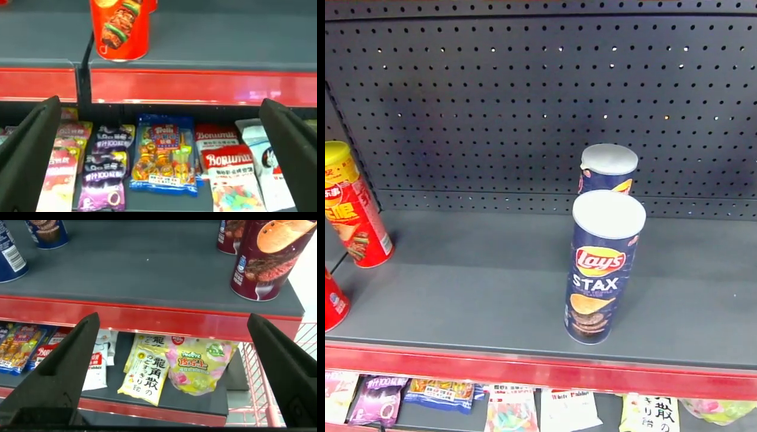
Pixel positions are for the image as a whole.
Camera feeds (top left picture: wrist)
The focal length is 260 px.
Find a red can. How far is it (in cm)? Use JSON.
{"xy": [122, 15], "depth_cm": 26.3}
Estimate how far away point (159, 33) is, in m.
0.347
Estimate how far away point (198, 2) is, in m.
0.425
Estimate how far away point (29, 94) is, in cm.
31.5
